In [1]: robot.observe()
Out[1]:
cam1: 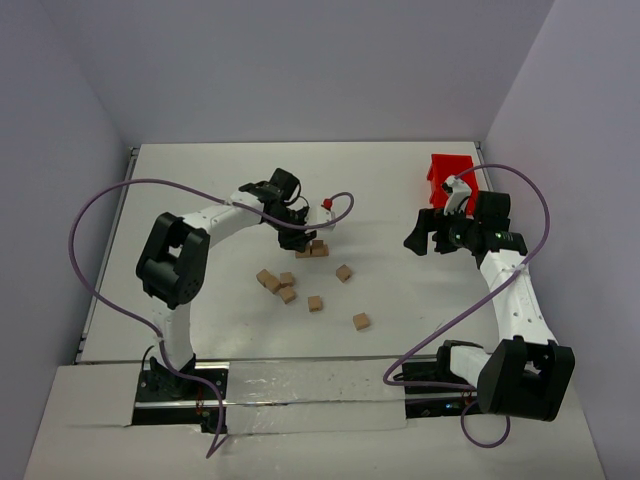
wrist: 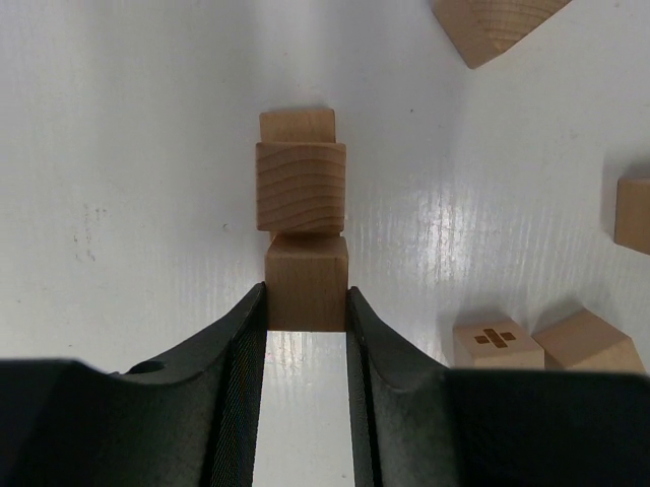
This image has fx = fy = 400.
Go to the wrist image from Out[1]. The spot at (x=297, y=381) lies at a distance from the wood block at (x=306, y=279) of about eighty-three millimetres.
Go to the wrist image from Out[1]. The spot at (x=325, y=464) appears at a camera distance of sixty-nine millimetres.
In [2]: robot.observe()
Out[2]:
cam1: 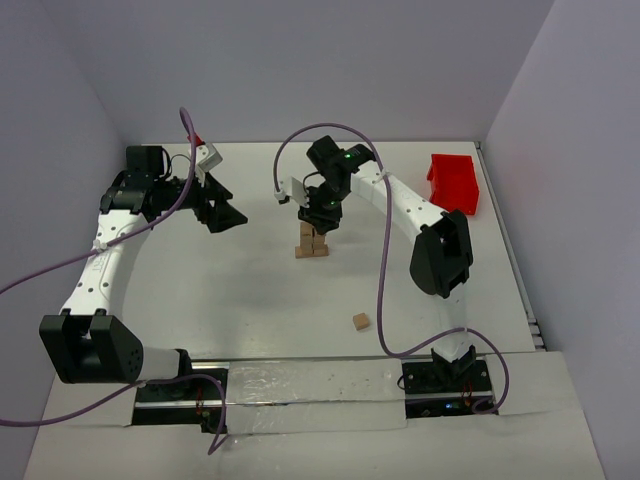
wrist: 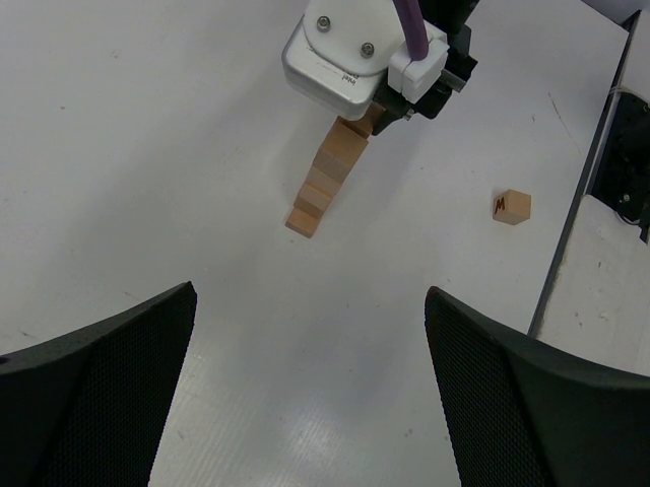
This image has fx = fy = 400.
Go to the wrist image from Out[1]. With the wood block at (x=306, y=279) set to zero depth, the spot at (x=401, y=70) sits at twenty-six millimetres.
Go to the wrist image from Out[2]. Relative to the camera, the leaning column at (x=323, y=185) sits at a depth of three hundred forty-six millimetres.
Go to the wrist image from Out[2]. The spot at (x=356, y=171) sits four hundred fifty-five millimetres from the camera.
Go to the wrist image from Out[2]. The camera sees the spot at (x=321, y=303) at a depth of four hundred five millimetres.
